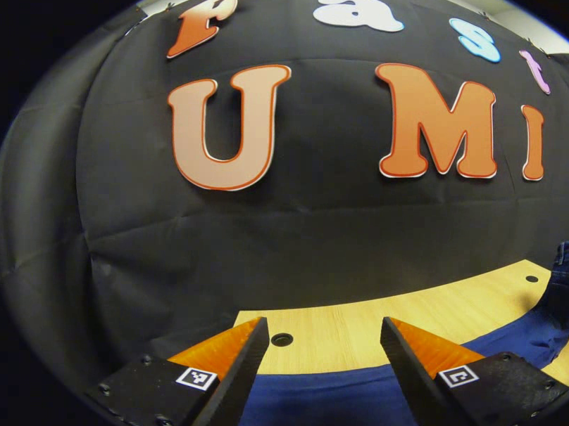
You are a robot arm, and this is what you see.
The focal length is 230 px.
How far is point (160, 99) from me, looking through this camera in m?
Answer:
Its depth is about 0.450 m.
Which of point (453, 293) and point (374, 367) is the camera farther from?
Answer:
That would be point (453, 293).
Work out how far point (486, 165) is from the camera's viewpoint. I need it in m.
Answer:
Somewhere near 0.418 m.
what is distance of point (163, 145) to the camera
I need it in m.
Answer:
It's about 0.486 m away.
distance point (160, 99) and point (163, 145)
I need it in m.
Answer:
Around 0.150 m.
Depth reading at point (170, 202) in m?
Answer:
Close to 0.524 m.
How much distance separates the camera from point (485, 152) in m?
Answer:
Close to 0.406 m.
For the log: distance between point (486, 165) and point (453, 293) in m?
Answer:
They're about 0.463 m apart.
